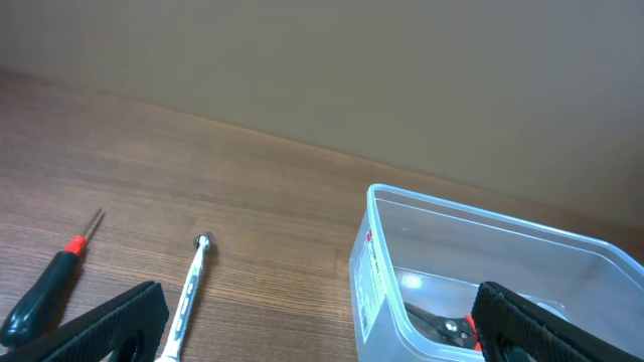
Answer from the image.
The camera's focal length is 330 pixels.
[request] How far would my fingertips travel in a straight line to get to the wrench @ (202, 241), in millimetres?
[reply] 244 mm
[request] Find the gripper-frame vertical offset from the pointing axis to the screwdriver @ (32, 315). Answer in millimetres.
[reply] down by 103 mm
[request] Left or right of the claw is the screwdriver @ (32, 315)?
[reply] left
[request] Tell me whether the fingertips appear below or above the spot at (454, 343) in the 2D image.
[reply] above
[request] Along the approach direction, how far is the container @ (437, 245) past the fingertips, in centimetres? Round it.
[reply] 23 cm
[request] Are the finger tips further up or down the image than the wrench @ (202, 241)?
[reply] down
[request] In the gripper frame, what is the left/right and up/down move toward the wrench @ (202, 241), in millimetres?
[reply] left by 114 mm and down by 115 mm
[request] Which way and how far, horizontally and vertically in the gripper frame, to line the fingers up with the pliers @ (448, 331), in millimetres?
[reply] right by 119 mm and down by 190 mm
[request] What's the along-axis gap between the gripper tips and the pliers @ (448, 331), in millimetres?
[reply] 143 mm
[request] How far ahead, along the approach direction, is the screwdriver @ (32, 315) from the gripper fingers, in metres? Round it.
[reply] 0.08 m
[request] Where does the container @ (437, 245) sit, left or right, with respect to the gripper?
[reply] right
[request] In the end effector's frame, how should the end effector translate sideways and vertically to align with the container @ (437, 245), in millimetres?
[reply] right by 130 mm and down by 157 mm
